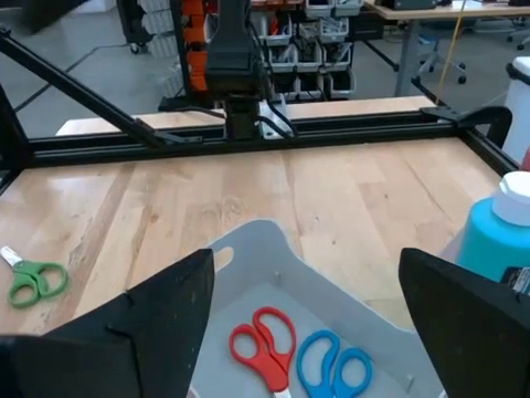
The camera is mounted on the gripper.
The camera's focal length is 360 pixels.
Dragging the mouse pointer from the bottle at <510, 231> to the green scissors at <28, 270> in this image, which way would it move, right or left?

left

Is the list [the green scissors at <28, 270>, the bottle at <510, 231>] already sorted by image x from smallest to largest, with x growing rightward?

yes

